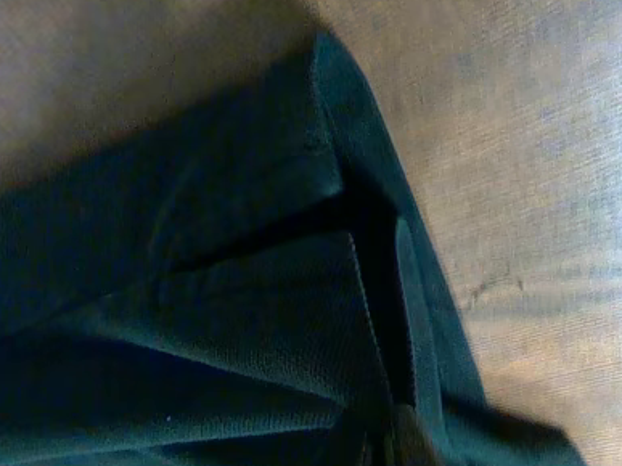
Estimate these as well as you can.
The distance from the camera to the spot at (494, 257) is 16 cm.
The camera sees the spot at (174, 61) at a depth of 16 cm.
The camera sees the spot at (468, 371) at a depth of 20 cm.
A string stretched from the spot at (487, 399) to the spot at (494, 257) would measure 7 cm.
